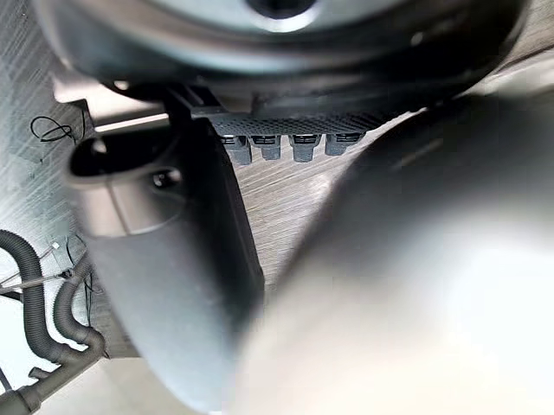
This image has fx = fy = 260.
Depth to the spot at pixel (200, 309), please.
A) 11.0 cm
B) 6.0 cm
B
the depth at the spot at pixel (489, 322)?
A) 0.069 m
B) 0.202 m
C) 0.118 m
A
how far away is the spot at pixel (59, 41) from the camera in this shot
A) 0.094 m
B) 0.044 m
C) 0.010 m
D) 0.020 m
B
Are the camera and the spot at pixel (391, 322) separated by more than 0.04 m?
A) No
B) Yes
B
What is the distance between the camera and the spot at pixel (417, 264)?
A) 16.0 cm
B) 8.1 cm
B
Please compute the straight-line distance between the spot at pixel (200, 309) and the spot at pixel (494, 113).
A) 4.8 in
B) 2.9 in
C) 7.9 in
A
